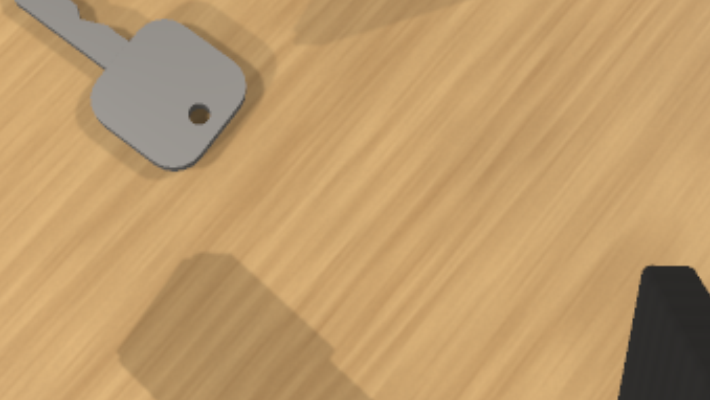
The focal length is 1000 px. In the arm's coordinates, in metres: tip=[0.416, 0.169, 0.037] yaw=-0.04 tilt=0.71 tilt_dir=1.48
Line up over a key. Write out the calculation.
Key: at (147, 80)
Spot straight below the gripper: (219, 342)
Error right in the picture ≈ -0.015 m
Error up in the picture ≈ 0.044 m
Picture right, in the arm's axes = (cos(yaw), sin(yaw)) = (cos(-0.04), sin(-0.04)) = (0.999, -0.040)
Picture up, in the arm's axes = (-sin(yaw), cos(yaw)) = (0.040, 0.999)
Move = error right × picture right + error up × picture up = -0.015 × (0.999, -0.040) + 0.044 × (0.040, 0.999) = (-0.013, 0.045) m
Target = tip + move = (0.416, 0.169) + (-0.013, 0.045) = (0.403, 0.214) m
Length of the move = √((-0.013)² + 0.045²) = 0.047 m
Lined up to begin with (within 0.02 m)? 0.047 ≥ 0.02, so no
